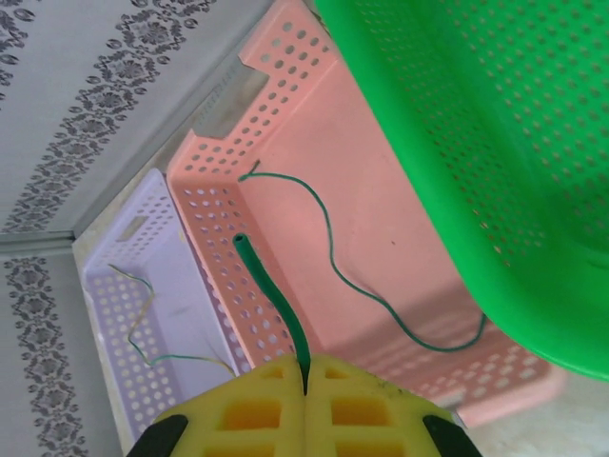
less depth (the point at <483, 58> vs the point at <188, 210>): The point at <483, 58>.
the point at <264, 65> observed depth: 0.299 m.
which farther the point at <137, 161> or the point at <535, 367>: The point at <137, 161>.
